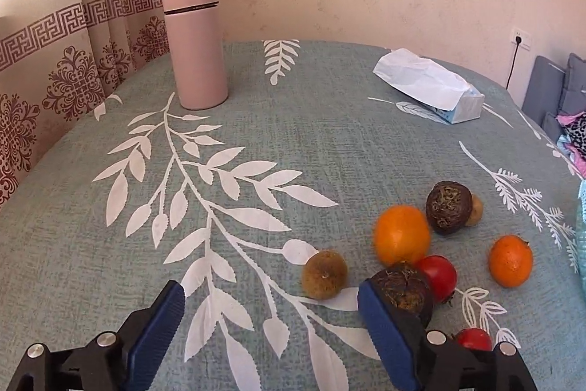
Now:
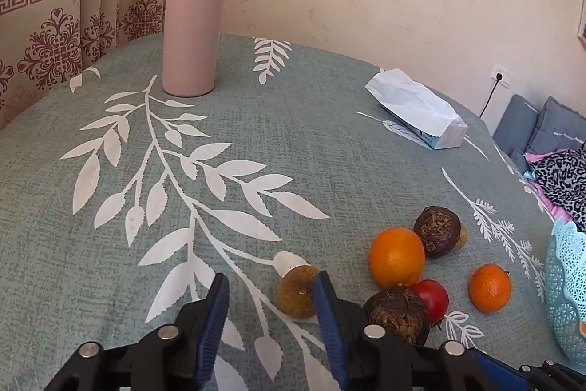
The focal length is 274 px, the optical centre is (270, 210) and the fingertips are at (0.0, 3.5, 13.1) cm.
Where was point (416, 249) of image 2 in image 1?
[418, 225]
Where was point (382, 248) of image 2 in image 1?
[385, 228]
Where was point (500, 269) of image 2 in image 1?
[519, 240]
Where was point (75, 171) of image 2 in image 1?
[106, 190]
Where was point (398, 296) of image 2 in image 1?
[396, 274]
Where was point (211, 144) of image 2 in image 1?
[226, 150]
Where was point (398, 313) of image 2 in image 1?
[397, 291]
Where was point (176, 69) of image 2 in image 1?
[188, 86]
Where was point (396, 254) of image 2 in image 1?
[398, 232]
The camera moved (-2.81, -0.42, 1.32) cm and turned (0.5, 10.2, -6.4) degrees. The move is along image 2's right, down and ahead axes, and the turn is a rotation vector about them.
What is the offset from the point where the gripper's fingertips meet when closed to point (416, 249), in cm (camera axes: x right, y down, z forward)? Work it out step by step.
Match in image 1: (418, 225)
Lens distortion: large, but it mostly cancels out here
With the camera's turn undone = (418, 225) rotated by (-0.5, -10.2, 6.4) degrees = (358, 239)
Disparity in x = 358 - 416 = -58 px
Pixels from centre = 358 - 270 = 88 px
Depth = (focal length * move right - pixels from centre * move ahead) / disparity = (274 * (-2.81) - 88 * 1.32) / (-58) = (-769.94 - 116.16) / (-58) = -886.1 / (-58) = 15.3 cm
Right of the camera: about 9.1 cm
Down from the camera: about 2.4 cm
From the fingertips = (right, down, depth) - fingertips = (9.1, 2.4, 15.3) - (0.0, 3.5, 13.1) = (9.1, -1.1, 2.2) cm
Between the fingers? no
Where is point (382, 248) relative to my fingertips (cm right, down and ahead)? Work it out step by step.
Match in image 1: (385, 228)
Lens distortion: small
With the camera's turn undone = (385, 228) rotated by (-0.5, -10.2, 6.4) degrees = (329, 239)
Disparity in x = 329 - 382 = -53 px
Pixels from centre = 329 - 270 = 59 px
Depth = (focal length * move right - pixels from centre * move ahead) / disparity = (274 * (-2.81) - 59 * 1.32) / (-53) = (-769.94 - 77.88) / (-53) = -847.82 / (-53) = 16.0 cm
Right of the camera: about 7.0 cm
Down from the camera: about 2.4 cm
From the fingertips = (right, down, depth) - fingertips = (7.0, 2.4, 16.0) - (0.0, 3.5, 13.1) = (7.0, -1.1, 2.9) cm
Between the fingers? no
